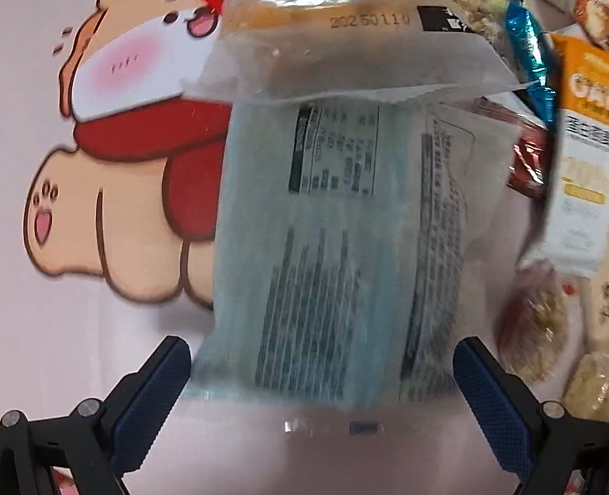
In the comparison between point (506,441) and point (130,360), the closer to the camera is point (506,441).
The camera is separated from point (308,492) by 15 centimetres.
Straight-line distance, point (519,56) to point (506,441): 17 centimetres.
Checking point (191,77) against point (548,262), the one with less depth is point (548,262).
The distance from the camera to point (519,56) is 12 centimetres.
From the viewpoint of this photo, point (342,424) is 15 centimetres away.
